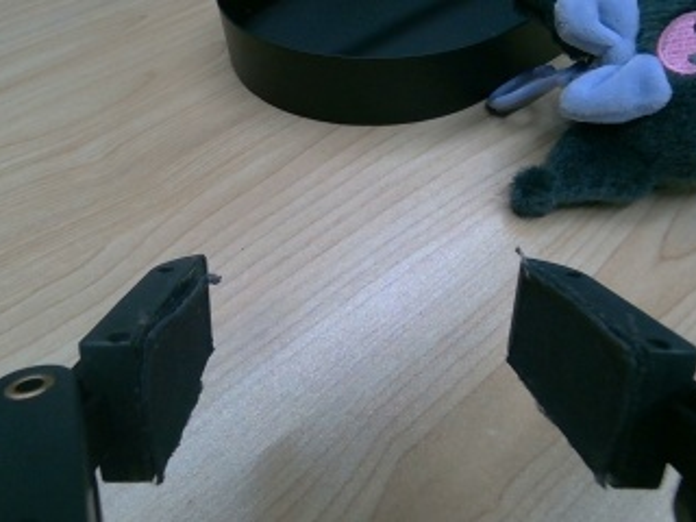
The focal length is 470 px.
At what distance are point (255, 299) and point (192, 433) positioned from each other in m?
0.045

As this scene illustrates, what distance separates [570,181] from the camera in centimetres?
16.2

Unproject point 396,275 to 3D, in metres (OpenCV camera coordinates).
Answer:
(0.016, 0.005, 0.155)

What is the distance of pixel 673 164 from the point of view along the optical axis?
155 millimetres

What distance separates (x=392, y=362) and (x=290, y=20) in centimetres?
20.1

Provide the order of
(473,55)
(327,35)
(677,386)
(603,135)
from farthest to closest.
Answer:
(327,35), (473,55), (603,135), (677,386)

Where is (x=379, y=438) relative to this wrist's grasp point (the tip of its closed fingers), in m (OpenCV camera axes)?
(0.006, 0.040, 0.011)

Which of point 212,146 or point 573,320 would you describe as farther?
point 212,146

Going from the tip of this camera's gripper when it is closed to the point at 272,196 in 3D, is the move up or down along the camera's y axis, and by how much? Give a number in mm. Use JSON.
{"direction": "up", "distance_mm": 31}

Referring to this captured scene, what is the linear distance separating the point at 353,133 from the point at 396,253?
0.215ft

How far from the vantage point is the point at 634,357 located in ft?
0.224

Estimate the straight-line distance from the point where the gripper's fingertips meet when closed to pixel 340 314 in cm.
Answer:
3.5

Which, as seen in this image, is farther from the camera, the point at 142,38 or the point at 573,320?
the point at 142,38

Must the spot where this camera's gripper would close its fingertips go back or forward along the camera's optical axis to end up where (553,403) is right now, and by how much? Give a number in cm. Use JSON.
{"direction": "back", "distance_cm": 2.6}

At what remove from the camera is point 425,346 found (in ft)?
0.457

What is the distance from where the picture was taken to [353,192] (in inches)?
7.00

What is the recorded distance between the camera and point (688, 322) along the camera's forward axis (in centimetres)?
14.3

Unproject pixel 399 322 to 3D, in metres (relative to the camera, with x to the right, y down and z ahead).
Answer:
(0.015, 0.019, 0.144)

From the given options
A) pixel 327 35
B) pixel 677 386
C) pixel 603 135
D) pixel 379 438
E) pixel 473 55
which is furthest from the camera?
pixel 327 35

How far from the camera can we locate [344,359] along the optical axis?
0.137 m

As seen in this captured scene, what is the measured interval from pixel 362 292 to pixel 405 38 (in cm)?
15.3

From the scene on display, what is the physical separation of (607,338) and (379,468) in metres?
0.069

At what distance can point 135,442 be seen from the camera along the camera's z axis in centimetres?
6.7

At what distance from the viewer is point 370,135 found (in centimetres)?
19.7

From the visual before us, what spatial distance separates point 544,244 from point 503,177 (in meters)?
0.034

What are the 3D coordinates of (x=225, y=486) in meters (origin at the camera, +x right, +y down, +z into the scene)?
(-0.031, 0.057, 0.116)

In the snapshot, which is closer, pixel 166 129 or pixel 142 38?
pixel 166 129
